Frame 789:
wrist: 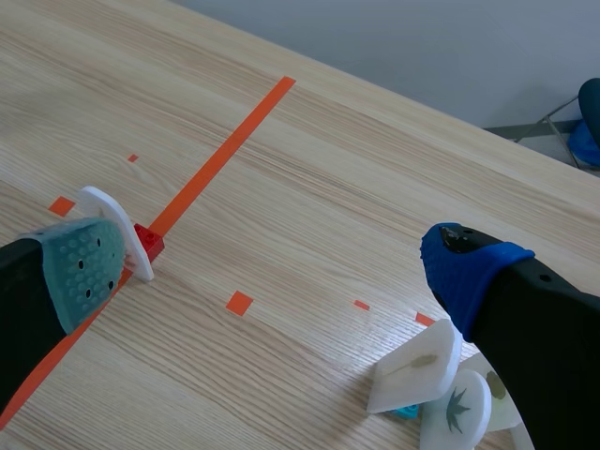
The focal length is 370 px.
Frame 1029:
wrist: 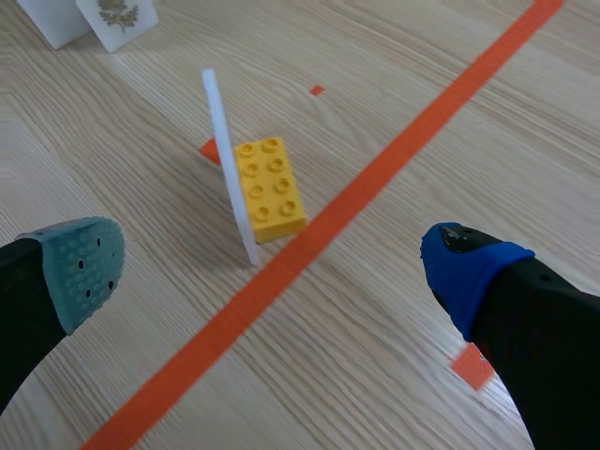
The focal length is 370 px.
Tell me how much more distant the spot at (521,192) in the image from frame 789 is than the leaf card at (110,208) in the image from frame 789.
Around 20.4 centimeters deeper.
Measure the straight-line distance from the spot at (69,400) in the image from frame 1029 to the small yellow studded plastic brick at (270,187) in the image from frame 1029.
approx 16.4 centimeters
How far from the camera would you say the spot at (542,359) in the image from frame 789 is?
I'd estimate 7.3 centimeters.
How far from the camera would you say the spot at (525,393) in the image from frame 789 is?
Its depth is about 7.8 centimeters.
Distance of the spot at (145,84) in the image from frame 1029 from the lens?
Close to 30.1 centimeters.
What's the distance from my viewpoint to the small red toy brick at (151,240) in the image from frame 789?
About 35.6 centimeters from the camera.
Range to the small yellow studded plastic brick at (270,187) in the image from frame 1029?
22.2 centimeters, roughly.
